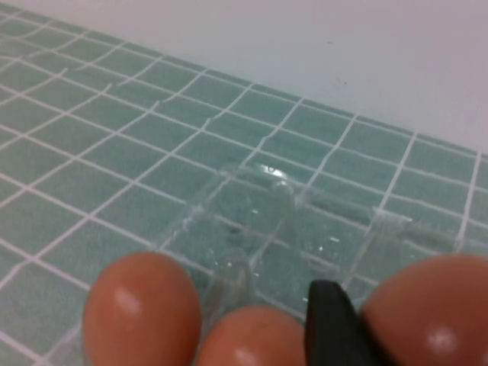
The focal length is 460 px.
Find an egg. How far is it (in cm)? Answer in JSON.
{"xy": [141, 314], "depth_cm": 15.8}
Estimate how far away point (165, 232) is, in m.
0.27
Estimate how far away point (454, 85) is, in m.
0.36
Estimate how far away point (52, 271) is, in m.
0.24
